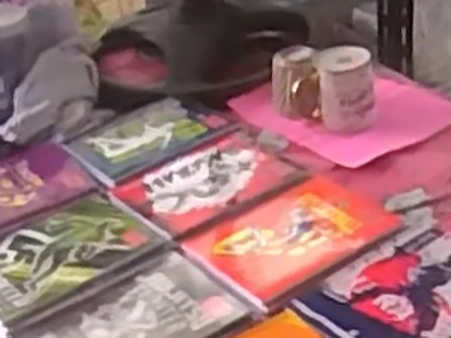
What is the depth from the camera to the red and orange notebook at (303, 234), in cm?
106.6
